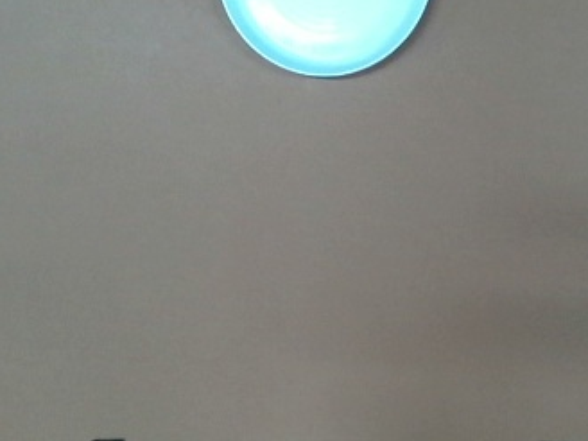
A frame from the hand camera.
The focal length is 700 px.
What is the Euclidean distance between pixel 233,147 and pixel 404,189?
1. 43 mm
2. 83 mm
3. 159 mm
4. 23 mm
3.
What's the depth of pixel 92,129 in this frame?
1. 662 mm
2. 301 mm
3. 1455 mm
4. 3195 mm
1.
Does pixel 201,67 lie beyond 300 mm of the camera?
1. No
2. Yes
2.
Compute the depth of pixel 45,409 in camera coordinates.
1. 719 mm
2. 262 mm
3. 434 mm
1.
